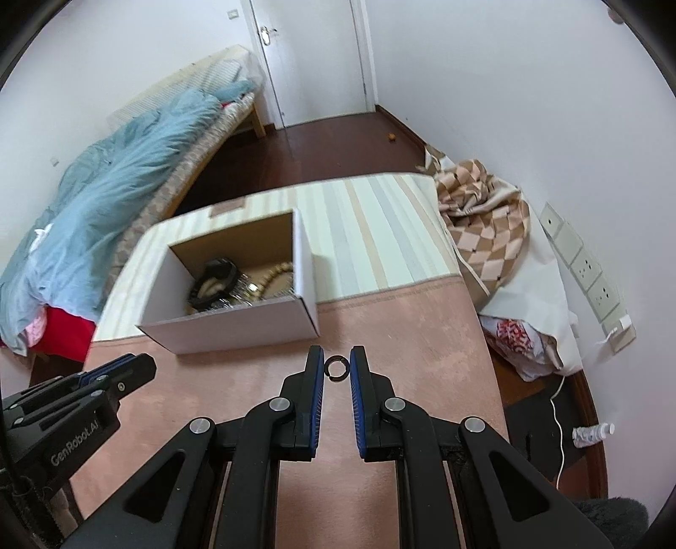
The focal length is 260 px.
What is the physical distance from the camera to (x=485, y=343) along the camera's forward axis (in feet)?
0.72

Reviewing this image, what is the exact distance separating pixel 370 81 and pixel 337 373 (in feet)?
8.13

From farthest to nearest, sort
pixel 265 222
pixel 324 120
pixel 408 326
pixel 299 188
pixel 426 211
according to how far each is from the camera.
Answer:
pixel 324 120 > pixel 299 188 > pixel 426 211 > pixel 265 222 > pixel 408 326

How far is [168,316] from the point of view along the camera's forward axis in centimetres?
26.0

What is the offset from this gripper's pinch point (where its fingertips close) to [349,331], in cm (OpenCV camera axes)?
(1.2, 0.7, 12.3)

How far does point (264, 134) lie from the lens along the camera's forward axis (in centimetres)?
200.0

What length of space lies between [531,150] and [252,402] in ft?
2.86

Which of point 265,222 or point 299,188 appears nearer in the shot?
point 265,222

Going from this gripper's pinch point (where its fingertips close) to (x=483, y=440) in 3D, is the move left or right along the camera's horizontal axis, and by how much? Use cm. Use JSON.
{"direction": "right", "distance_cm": 3.8}

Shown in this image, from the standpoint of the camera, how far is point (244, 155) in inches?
69.39

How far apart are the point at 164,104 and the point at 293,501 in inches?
88.75

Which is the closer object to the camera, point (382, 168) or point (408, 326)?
point (408, 326)

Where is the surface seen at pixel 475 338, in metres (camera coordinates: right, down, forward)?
(0.136, 0.050, 0.225)

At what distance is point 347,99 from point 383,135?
0.73 metres

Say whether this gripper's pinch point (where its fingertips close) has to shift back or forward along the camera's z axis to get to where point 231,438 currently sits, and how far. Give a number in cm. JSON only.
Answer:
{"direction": "back", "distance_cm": 6.7}

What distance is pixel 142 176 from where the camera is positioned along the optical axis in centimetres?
50.5

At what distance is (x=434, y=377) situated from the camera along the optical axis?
0.21 metres

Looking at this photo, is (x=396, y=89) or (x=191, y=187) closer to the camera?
(x=396, y=89)

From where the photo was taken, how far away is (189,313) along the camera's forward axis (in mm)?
293

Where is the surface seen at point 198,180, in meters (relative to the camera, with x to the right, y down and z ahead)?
(-1.039, -0.807, 1.647)

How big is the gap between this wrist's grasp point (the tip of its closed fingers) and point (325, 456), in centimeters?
11.7

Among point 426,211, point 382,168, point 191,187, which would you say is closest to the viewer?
point 426,211

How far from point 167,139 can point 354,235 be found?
0.79 m

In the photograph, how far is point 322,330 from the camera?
0.26m

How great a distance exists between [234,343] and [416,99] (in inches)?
62.76

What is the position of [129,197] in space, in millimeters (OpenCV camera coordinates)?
(-503, -220, 458)

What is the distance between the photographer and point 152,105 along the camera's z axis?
4.577ft
